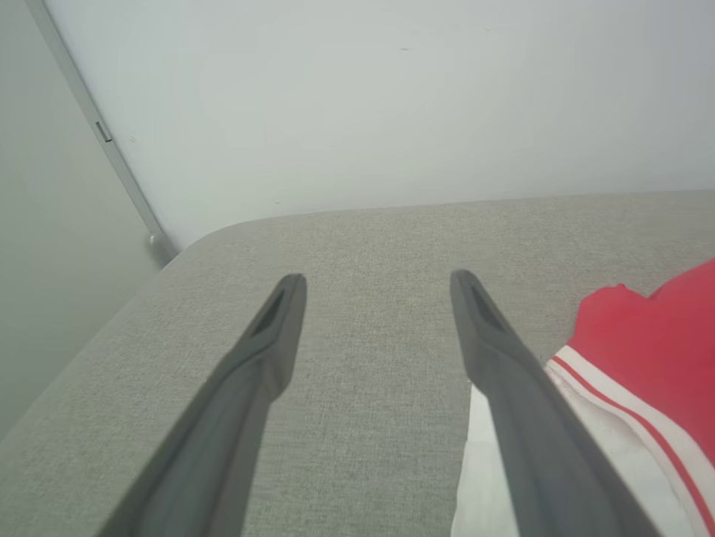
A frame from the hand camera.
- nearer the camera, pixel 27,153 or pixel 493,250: pixel 493,250
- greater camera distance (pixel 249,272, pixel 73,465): pixel 249,272
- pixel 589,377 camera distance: 0.201 metres
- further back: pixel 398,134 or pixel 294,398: pixel 398,134
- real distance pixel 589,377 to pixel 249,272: 0.314 metres
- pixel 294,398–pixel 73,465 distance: 0.151 metres
